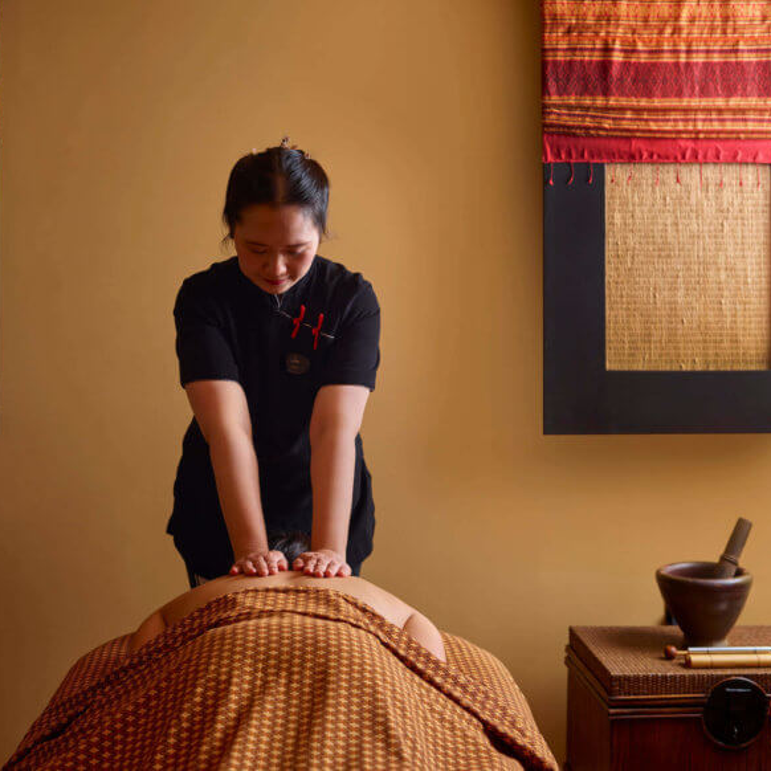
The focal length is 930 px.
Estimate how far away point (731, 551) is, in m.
2.098
